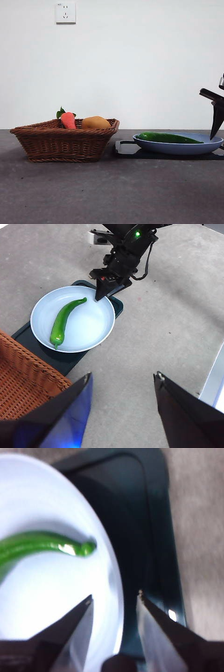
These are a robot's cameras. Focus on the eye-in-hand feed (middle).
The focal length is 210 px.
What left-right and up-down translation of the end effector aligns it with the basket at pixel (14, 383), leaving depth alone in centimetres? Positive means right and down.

[-22.5, +17.0]

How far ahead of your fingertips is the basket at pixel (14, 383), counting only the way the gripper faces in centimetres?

25.9

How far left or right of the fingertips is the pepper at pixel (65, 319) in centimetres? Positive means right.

-14.4

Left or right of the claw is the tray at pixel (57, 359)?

left

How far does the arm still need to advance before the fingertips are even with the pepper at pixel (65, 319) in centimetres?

38.5

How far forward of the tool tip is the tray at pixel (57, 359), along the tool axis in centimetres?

31.7

